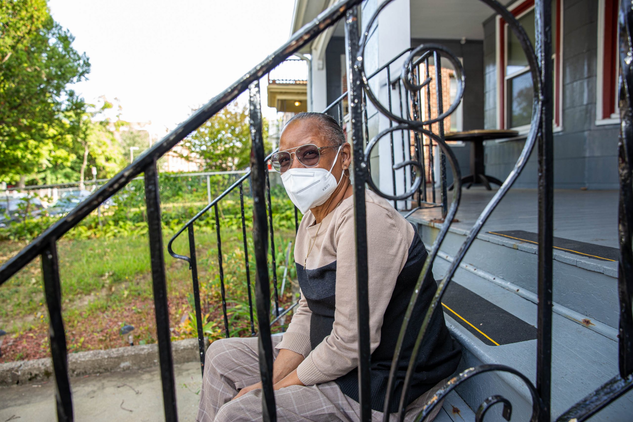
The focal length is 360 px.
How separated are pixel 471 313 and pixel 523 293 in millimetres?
315

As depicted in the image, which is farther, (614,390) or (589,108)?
(589,108)

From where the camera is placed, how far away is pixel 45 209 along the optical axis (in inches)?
281

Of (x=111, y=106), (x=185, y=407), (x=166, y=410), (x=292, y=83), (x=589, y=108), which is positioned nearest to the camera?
(x=166, y=410)

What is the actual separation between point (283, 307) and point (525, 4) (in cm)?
618

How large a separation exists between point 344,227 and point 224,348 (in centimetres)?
76

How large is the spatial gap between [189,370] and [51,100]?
270 inches

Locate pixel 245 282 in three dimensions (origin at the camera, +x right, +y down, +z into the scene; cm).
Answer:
(-76, 76, 380)

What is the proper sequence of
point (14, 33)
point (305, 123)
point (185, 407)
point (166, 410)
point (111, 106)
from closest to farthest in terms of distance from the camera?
1. point (166, 410)
2. point (305, 123)
3. point (185, 407)
4. point (14, 33)
5. point (111, 106)

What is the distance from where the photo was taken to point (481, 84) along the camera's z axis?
26.6 feet

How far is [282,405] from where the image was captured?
105 centimetres

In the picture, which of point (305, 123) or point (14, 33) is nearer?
point (305, 123)

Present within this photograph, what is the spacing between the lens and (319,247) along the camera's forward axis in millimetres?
1312

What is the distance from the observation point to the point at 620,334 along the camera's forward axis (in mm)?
787

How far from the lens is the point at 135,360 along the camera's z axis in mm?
2721

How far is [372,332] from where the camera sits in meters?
0.99

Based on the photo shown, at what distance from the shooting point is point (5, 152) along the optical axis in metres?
6.31

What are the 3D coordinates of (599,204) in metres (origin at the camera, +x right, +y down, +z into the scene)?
(2.60, -0.06, 3.28)

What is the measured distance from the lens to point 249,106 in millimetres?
716

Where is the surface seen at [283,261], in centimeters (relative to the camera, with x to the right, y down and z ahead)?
(-40, 60, 425)

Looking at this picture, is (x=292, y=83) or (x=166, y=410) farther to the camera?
(x=292, y=83)

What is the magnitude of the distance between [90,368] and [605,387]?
3092mm

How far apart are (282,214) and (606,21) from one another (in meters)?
5.59
